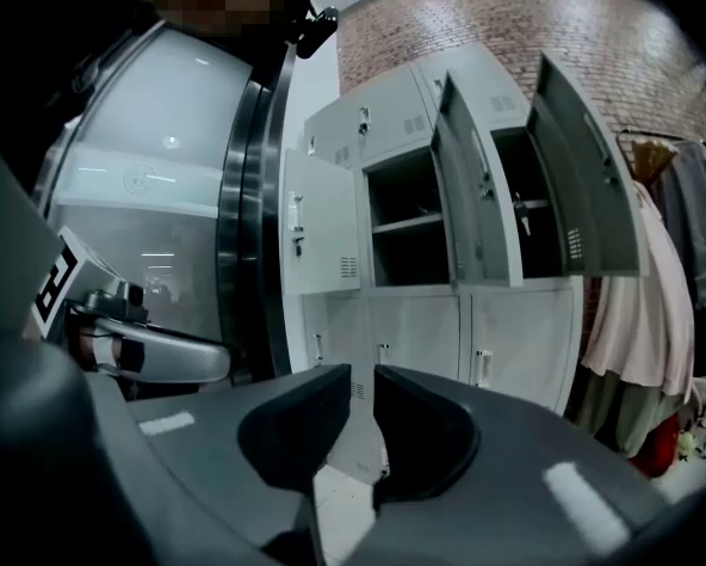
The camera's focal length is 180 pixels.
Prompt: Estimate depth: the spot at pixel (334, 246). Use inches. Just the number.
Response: 20.3

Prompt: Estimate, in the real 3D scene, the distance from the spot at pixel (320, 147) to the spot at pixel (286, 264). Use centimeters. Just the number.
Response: 59.1

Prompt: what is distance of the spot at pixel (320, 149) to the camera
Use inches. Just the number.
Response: 26.0

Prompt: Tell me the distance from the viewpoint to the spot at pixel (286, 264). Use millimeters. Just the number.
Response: 421

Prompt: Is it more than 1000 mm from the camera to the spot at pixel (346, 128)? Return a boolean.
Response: false

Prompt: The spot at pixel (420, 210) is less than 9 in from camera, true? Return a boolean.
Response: false

